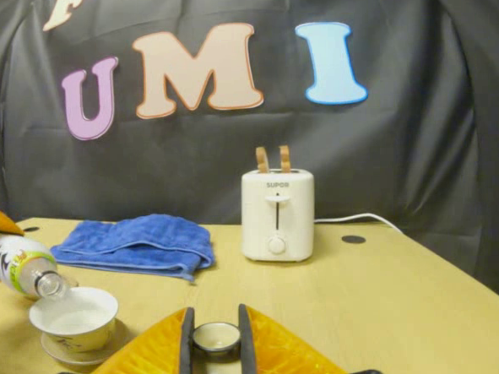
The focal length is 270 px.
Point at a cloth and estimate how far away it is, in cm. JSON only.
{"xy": [155, 244], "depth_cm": 47.9}
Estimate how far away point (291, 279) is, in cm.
41.0
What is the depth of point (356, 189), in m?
0.65
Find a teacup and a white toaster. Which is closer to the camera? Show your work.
Teacup: at (73, 318), depth ≈ 19.9 cm
White toaster: at (275, 192), depth ≈ 44.9 cm
Depths: 19.9 < 44.9
Answer: teacup
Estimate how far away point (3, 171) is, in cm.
89.0
